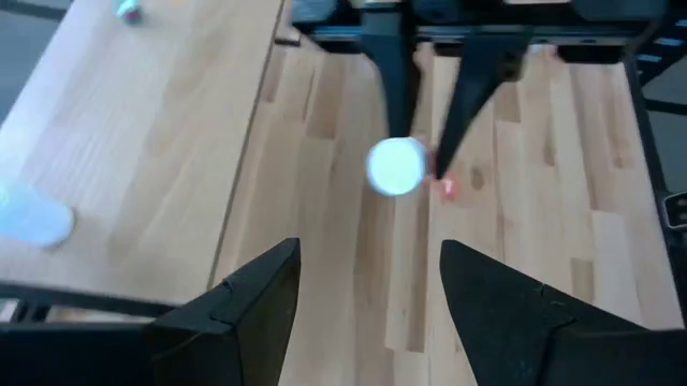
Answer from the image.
If I tell you to grab whichever is farther right in the image, which do you take, the white cap at (397,154) or the white vial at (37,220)? the white cap
Using screen coordinates where y increases downward, is the dy needed to move a cursor from the white vial to the white cap at (397,154) positive or negative? negative
If the white vial were nudged slightly leftward in the image, would it get farther sideways from the white cap at (397,154)? yes
